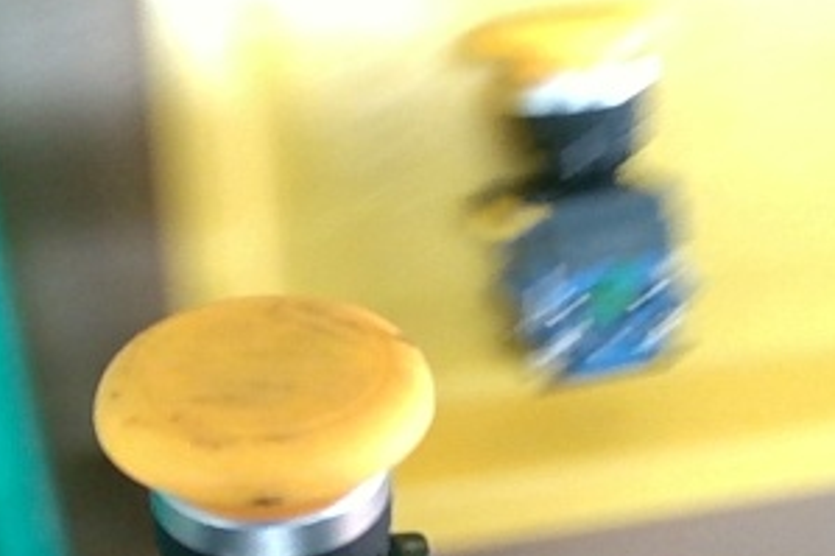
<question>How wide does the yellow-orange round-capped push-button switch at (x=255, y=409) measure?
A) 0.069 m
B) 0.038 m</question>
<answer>B</answer>
